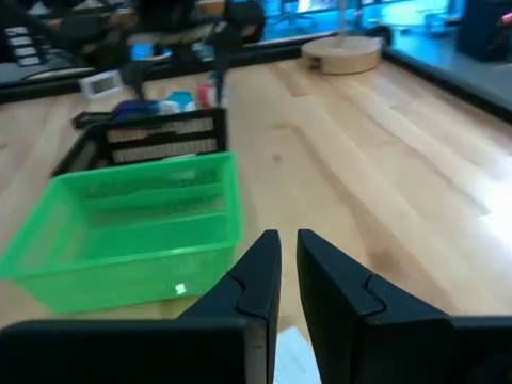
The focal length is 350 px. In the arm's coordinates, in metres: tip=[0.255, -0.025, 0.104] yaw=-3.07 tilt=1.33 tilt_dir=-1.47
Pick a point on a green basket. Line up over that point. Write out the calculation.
Green basket: at (125, 230)
Going straight down, the gripper lands: below the image
Gap right in the image ≈ -0.149 m
Gap up in the image ≈ 0.156 m
Image right, in the arm's axes = (cos(yaw), sin(yaw)) = (cos(-3.07), sin(-3.07)) = (-0.997, -0.072)
Image up, in the arm's axes = (-sin(yaw), cos(yaw)) = (0.072, -0.997)
Move = gap right × image right + gap up × image up = -0.149 × (-0.997, -0.072) + 0.156 × (0.072, -0.997) = (0.160, -0.145) m
Goal = tip + move = (0.255, -0.025) + (0.160, -0.145) = (0.415, -0.170) m
Length of the move = √(0.160² + (-0.145)²) = 0.216 m
Lined up already (within 0.02 m)? 0.216 ≥ 0.02, so no
